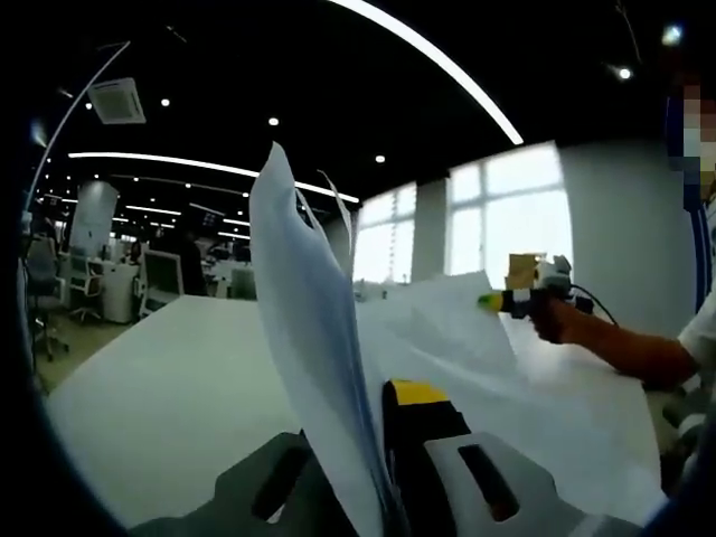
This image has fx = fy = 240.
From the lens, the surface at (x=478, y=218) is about 2.88 metres away.
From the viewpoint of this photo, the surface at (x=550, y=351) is 0.41 metres away.
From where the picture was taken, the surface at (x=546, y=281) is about 0.35 metres away.
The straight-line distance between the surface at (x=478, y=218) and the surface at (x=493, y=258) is 0.60 metres.
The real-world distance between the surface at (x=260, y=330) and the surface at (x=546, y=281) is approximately 0.59 metres.
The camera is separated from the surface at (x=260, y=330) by 0.46 metres.
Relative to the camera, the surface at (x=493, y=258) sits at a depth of 2.64 metres.
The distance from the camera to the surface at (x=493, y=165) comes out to 2.72 metres.
